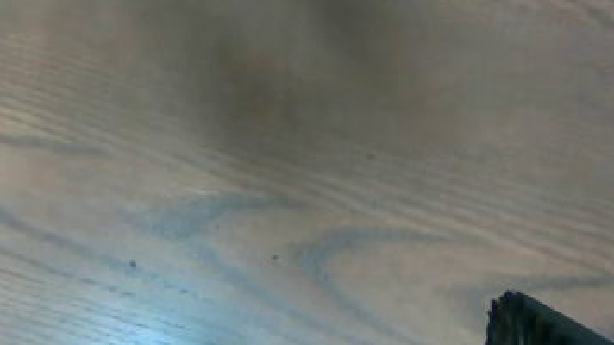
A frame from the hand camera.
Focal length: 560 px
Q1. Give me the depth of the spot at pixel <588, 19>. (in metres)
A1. 0.439 metres

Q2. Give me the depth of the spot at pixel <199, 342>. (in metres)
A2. 0.373 metres

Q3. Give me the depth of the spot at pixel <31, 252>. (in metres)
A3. 0.366 metres

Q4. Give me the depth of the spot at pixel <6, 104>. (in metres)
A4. 0.375 metres

